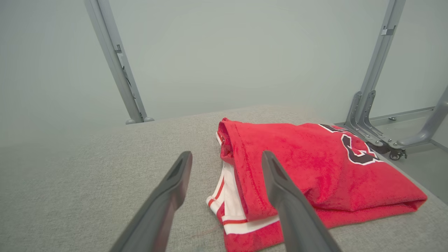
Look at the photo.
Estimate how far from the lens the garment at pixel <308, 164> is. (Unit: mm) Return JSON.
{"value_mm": 180}
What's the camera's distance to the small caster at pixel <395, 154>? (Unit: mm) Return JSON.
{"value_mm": 704}
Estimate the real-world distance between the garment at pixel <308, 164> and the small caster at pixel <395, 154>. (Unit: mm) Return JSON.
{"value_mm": 832}
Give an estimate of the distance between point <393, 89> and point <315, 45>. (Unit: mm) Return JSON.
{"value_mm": 506}
